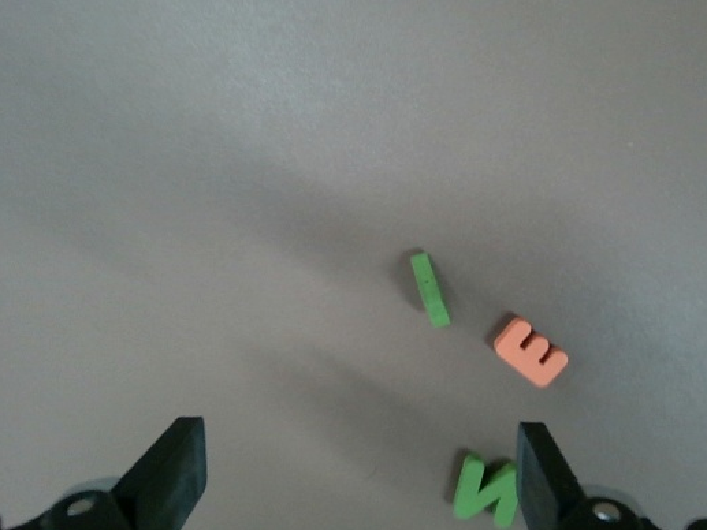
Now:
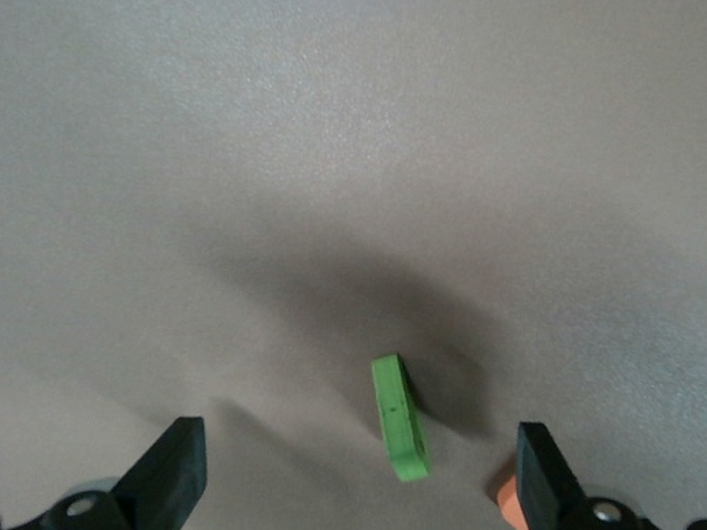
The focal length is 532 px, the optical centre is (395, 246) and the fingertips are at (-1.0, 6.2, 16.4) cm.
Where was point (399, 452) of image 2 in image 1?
[431, 305]
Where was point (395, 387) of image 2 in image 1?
[427, 270]
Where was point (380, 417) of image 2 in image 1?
[418, 285]
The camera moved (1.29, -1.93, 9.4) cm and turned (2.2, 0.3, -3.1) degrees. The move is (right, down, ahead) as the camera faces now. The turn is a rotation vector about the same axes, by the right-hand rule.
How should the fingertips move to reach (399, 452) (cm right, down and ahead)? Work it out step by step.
Match in image 1: (431, 305)
Lens distortion: small
Without the rotation = (431, 305) rotated by (-2.2, -0.3, 3.1) degrees = (425, 328)
Parallax in y = 328 - 452 = -124 px
Pixels from centre = 328 - 246 = 82 px
Depth = (focal length * move down - pixels from centre * move ahead) / parallax = (532 * (-1.93) - 82 * 9.4) / (-124) = (-1026.76 - 770.8) / (-124) = -1797.56 / (-124) = 14.5 cm
Right of the camera = (x - centre x) * depth / focal length = (399 - 395) * 14.5 / 532 = 0.1 cm
Down from the camera = (y - centre y) * depth / focal length = (452 - 246) * 14.5 / 532 = 5.6 cm
Offset = (right, down, depth) - fingertips = (0.1, 5.6, 14.5) - (-1.0, 6.2, 16.4) = (1.1, -0.6, -1.9) cm
Would closing now pinch that exact spot? yes
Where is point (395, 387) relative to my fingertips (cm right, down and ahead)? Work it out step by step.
Match in image 1: (427, 270)
Lens distortion: small
Without the rotation = (427, 270) rotated by (-2.2, -0.3, 3.1) degrees = (422, 292)
Parallax in y = 292 - 387 = -95 px
Pixels from centre = 292 - 246 = 46 px
Depth = (focal length * move down - pixels from centre * move ahead) / parallax = (532 * (-1.93) - 46 * 9.4) / (-95) = (-1026.76 - 432.4) / (-95) = -1459.16 / (-95) = 15.4 cm
Right of the camera = (x - centre x) * depth / focal length = (395 - 395) * 15.4 / 532 = 0.0 cm
Down from the camera = (y - centre y) * depth / focal length = (387 - 246) * 15.4 / 532 = 4.1 cm
Offset = (right, down, depth) - fingertips = (0.0, 4.1, 15.4) - (-1.0, 6.2, 16.4) = (1.0, -2.1, -1.0) cm
Would closing now pinch that exact spot? no
